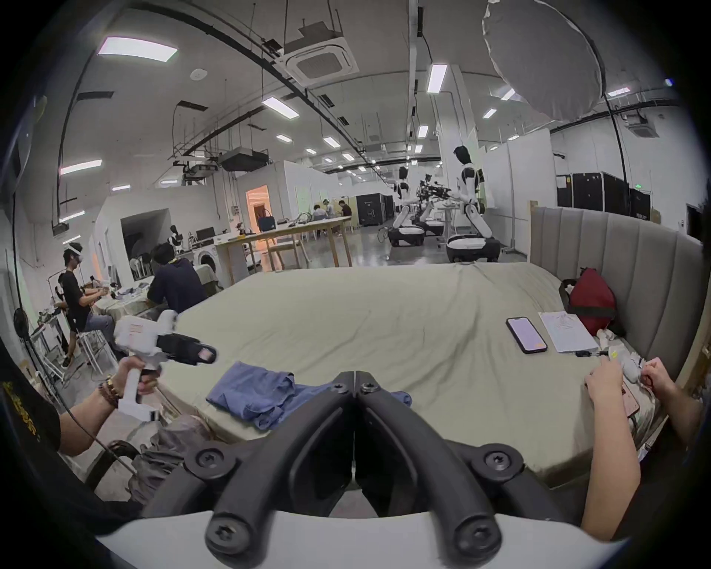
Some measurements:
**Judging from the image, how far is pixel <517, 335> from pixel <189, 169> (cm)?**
Estimated: 884.0cm.

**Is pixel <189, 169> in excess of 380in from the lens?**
nope

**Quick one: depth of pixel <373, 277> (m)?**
Roughly 1.126m from the viewpoint.

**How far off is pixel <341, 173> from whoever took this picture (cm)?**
About 788.0cm.

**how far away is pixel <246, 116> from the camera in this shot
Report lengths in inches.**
Approximately 140.9in.

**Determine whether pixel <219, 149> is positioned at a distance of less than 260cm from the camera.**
nope

